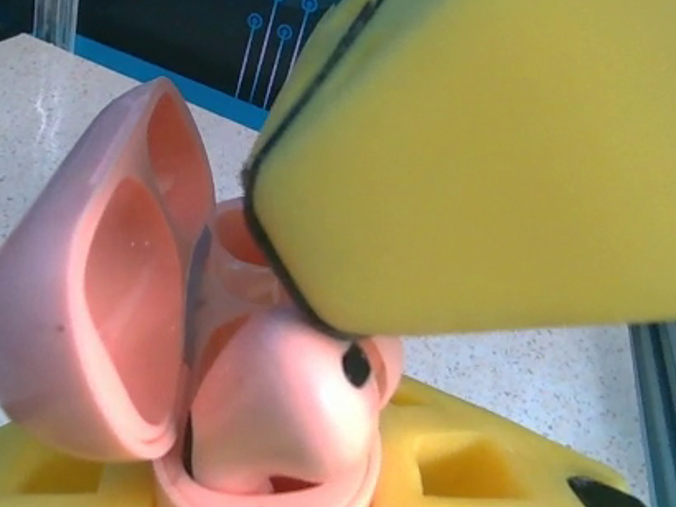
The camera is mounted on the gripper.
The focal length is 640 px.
Input: Would a person carrying the salmon-pink charging case at (88, 355) over to the salmon-pink earbud have to move it toward the right or the left side of the photo?
Output: right
Input: Hey, can you tell me if the salmon-pink earbud is narrower than 4 centimetres? Write 1 for yes and 0 for no.
Output: 1
